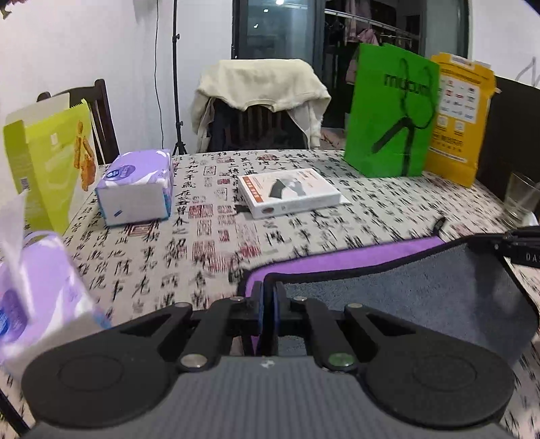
> If you measured from the camera, would the spot at column 173, row 327 or the spot at column 60, row 174 be closer?
the spot at column 173, row 327
> From this vantage point, how far off is the spot at column 123, row 177?
28.3 cm
> Find a white flat box and give the pixel.
column 290, row 192
> Can you tell if the yellow bag @ column 459, row 118 is more than 30 cm away from the camera? True or false?
true
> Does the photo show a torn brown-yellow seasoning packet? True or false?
false
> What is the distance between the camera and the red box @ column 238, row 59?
not in the image
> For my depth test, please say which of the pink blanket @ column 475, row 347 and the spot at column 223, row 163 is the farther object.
not in frame
